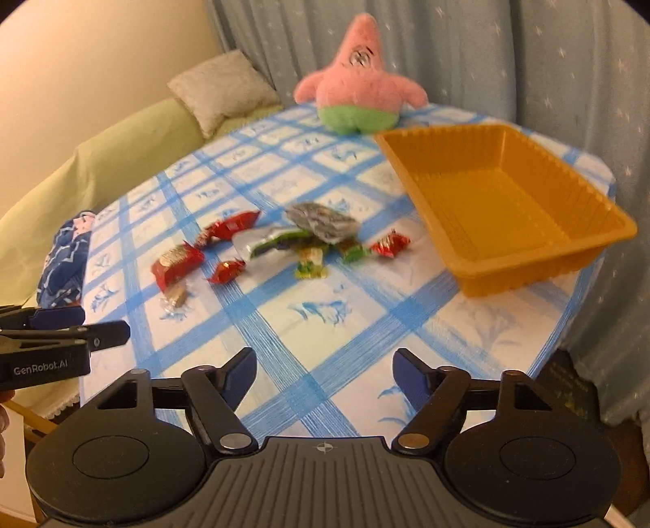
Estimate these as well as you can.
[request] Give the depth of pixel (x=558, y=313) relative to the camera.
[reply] 209mm
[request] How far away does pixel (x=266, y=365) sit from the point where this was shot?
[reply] 239mm
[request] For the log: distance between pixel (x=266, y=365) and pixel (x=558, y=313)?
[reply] 258mm
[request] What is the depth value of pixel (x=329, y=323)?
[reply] 257mm
